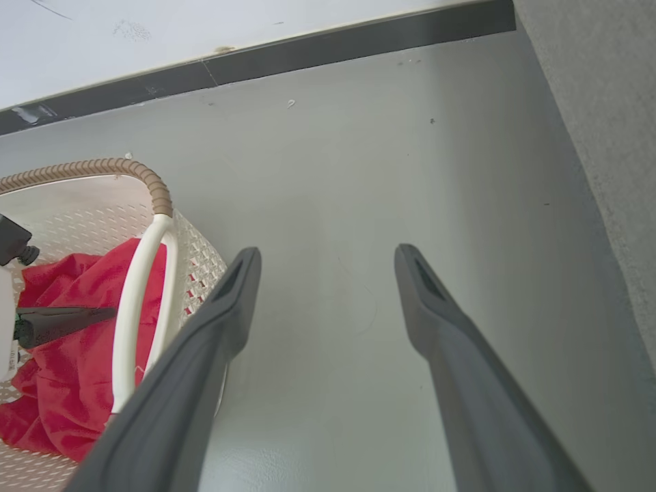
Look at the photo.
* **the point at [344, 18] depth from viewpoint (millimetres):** 400
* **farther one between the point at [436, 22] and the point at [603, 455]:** point at [436, 22]
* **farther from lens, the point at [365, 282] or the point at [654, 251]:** point at [365, 282]
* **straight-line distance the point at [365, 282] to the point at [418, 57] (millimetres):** 300
